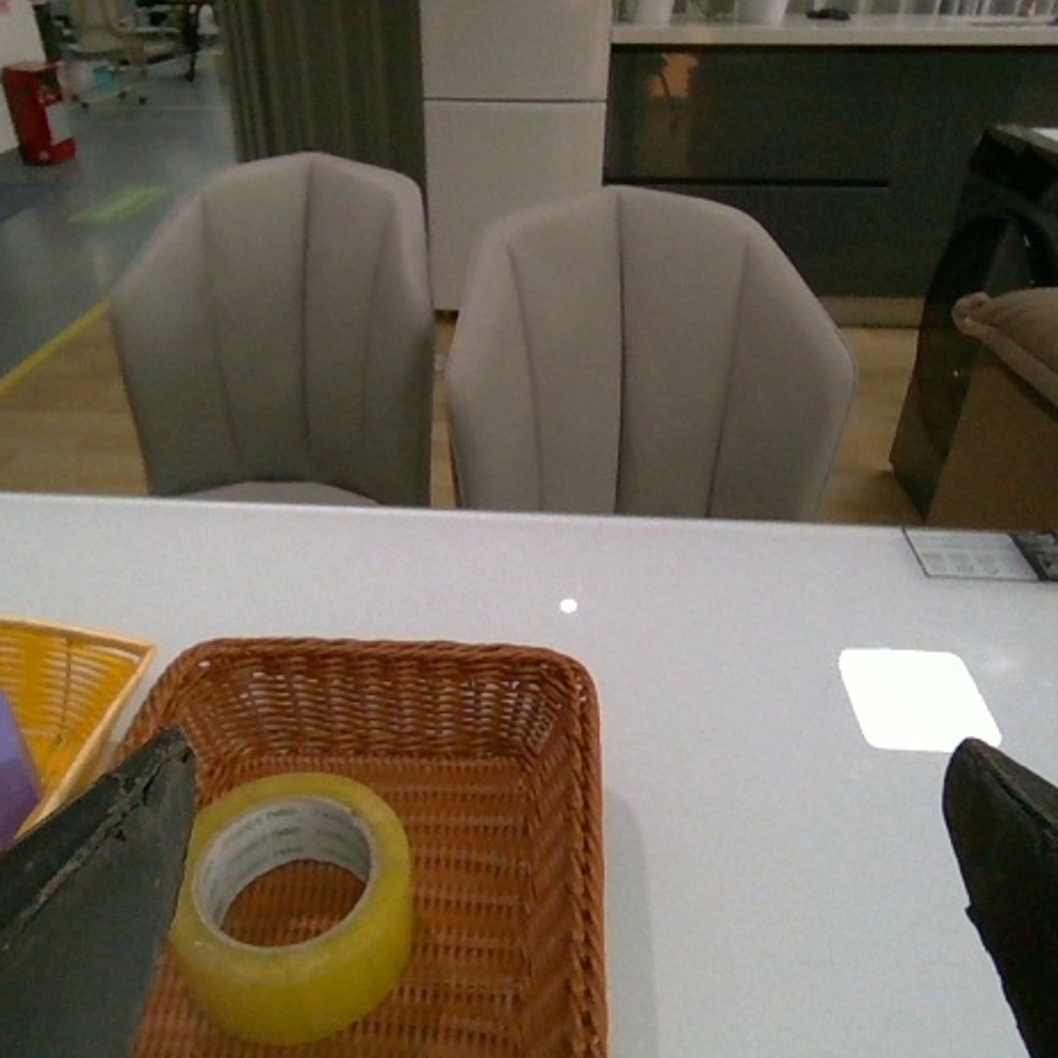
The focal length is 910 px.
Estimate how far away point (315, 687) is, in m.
0.552
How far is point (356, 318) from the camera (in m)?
1.173
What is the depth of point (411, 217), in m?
1.122
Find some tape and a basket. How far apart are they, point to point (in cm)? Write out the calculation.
Tape: pixel (295, 993), depth ≈ 36.9 cm
Basket: pixel (473, 739), depth ≈ 55.2 cm
Gap in the image plane ≈ 9.6 cm
Depth gap = 55.2 - 36.9 = 18.3 cm
Straight-line distance = √(gap in the image plane² + depth gap²) = √(9.6² + 18.3²) = 20.7 cm
